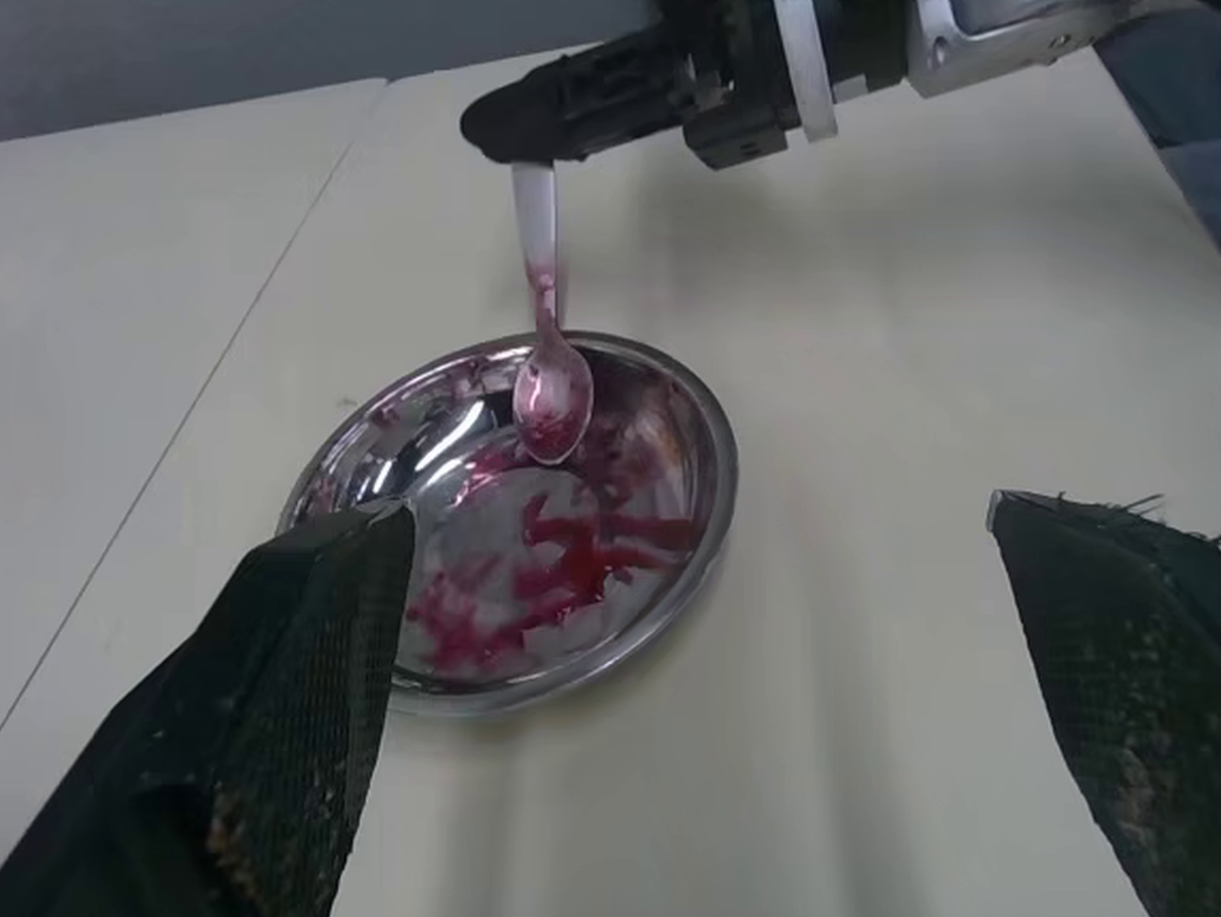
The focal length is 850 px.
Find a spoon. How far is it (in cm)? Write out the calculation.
Pixel: (556, 390)
Opposite edges: (553, 167), (553, 464)
Size in pixels = 464 − 167 = 297 px
Physical size ≈ 9.9 cm
Distance = focal length × physical size ÷ size in pixels = 850 × 9.9 ÷ 297 = 28.3 cm
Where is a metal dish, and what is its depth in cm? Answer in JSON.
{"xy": [549, 573], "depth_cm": 24.3}
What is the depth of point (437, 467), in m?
0.276
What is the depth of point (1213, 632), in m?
0.064
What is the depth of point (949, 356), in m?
0.280
